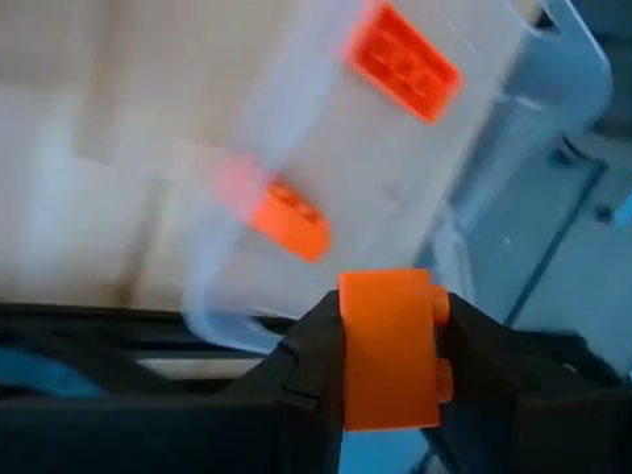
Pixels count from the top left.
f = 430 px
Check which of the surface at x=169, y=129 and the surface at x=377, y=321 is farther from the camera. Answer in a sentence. Of the surface at x=169, y=129 and the surface at x=377, y=321, the more remote from the camera is the surface at x=169, y=129.
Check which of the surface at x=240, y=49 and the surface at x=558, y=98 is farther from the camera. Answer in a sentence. Of the surface at x=240, y=49 and the surface at x=558, y=98, the more remote from the camera is the surface at x=558, y=98.
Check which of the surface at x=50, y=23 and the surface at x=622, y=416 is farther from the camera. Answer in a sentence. Of the surface at x=50, y=23 and the surface at x=622, y=416, the more remote from the camera is the surface at x=50, y=23.
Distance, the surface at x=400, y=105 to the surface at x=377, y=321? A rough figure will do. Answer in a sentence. The Euclidean distance from the surface at x=400, y=105 to the surface at x=377, y=321 measures 20cm.
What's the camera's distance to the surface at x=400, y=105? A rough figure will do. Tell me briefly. The camera is separated from the surface at x=400, y=105 by 25cm.
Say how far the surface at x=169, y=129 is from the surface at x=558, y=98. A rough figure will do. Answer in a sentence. Measured point to point, the surface at x=169, y=129 and the surface at x=558, y=98 are 26cm apart.
